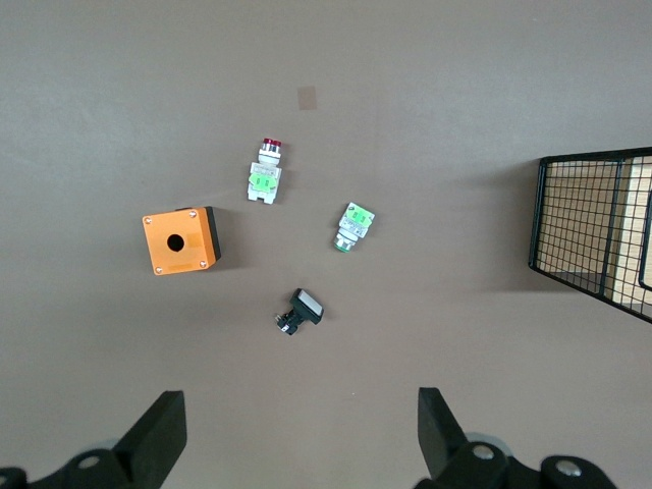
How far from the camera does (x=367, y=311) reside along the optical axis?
1.902 feet

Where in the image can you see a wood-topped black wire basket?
(596, 234)

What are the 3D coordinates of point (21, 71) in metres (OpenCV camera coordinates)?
(-0.404, -0.233, 0.516)

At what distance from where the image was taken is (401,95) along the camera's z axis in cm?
52.4

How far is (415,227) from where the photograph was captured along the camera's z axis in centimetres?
55.7

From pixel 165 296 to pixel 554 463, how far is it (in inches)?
22.03

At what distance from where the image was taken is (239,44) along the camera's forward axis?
51.1 centimetres

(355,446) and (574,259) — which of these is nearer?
(574,259)

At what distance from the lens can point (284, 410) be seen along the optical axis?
1.998 ft

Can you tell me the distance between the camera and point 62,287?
1.871ft

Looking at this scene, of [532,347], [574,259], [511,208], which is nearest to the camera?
[574,259]

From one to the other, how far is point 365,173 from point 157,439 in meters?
0.461

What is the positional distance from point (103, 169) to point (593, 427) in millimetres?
829

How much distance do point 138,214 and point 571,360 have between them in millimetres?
674

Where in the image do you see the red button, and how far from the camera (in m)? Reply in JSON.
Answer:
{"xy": [266, 171], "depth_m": 0.515}

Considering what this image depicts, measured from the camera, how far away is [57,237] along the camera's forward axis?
0.557 m

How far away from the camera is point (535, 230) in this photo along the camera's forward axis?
55.2 cm

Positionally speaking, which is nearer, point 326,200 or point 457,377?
point 326,200

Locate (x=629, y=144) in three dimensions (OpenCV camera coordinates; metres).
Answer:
(0.411, -0.144, 0.537)
